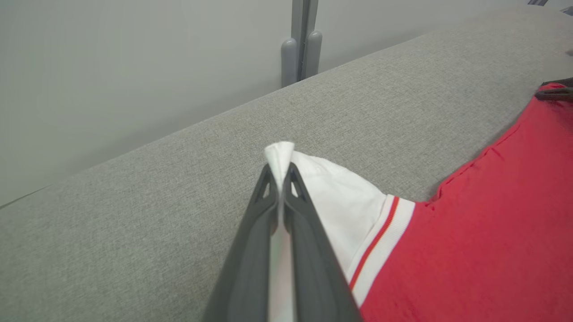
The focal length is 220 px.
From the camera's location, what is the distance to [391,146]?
208mm

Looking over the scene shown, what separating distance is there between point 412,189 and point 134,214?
241 mm

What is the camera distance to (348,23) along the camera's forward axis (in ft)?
1.766

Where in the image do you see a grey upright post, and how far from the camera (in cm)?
[302,44], 53.0 cm

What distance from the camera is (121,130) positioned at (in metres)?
0.507

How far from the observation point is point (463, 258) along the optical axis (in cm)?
15.0

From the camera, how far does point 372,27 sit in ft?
1.895

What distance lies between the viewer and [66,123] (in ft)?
1.432

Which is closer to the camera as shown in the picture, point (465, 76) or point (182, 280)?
point (182, 280)

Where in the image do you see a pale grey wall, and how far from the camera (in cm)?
(112, 66), 39.2 cm

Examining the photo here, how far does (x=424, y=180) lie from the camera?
189mm

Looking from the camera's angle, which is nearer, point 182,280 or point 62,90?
point 182,280

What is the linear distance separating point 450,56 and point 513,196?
0.196 metres

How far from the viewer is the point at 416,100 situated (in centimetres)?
23.7

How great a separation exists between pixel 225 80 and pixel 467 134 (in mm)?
473

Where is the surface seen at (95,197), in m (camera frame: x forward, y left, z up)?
(0.201, 0.181, -0.042)

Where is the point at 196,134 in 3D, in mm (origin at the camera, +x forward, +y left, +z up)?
(233, 96, 20)

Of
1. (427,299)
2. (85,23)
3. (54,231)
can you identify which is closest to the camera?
(427,299)

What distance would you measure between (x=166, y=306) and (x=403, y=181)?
20.8 cm
